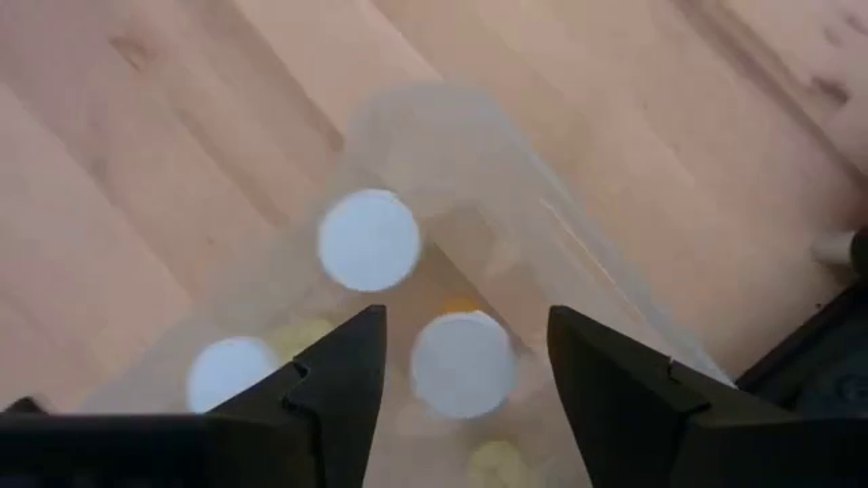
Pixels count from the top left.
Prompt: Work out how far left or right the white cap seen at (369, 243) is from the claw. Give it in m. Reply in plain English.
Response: The TCP must translate sideways to align with the white cap seen at (369, 243), by 0.027 metres left.

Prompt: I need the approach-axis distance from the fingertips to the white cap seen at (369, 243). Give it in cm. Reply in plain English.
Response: Looking down the gripper's axis, the fingertips are behind the white cap seen at (369, 243) by 0.9 centimetres.

